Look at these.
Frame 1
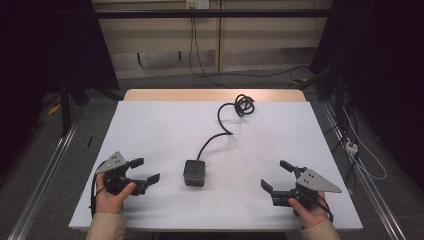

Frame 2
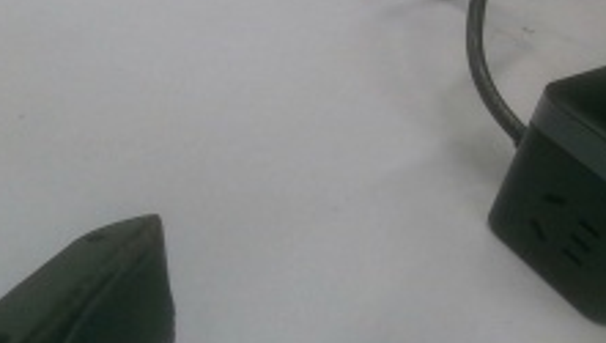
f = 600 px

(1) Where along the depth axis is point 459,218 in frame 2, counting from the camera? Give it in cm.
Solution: 21.3 centimetres.
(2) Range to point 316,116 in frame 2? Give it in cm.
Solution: 24.9 centimetres.
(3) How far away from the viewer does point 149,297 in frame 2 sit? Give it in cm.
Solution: 8.3 centimetres.
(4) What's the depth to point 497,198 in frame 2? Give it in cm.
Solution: 20.4 centimetres.
